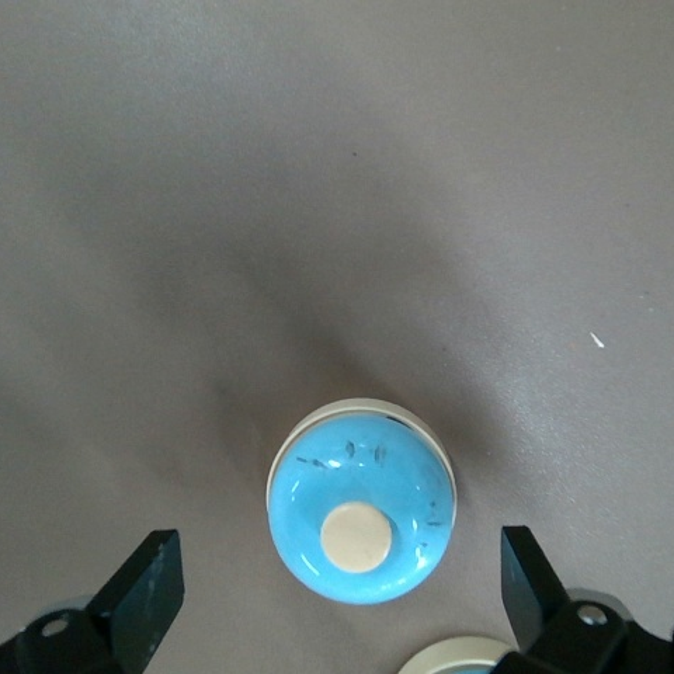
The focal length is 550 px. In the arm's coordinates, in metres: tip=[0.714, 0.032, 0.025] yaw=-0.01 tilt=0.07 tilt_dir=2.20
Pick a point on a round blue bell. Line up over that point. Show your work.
Round blue bell: at (362, 501)
Going straight down, the gripper lands at: (341, 537)
Error right in the picture ≈ 0.007 m
Error up in the picture ≈ 0.014 m
Picture right, in the arm's axes = (cos(yaw), sin(yaw)) = (cos(-0.01), sin(-0.01)) = (1.000, -0.010)
Picture up, in the arm's axes = (-sin(yaw), cos(yaw)) = (0.010, 1.000)
Move = error right × picture right + error up × picture up = 0.007 × (1.000, -0.010) + 0.014 × (0.010, 1.000) = (0.007, 0.014) m
New position = tip + move = (0.714, 0.032) + (0.007, 0.014) = (0.721, 0.046) m
Distance to move = √(0.007² + 0.014²) = 0.016 m
Lined up before moving (within 0.02 m)? 0.016 < 0.02, so yes
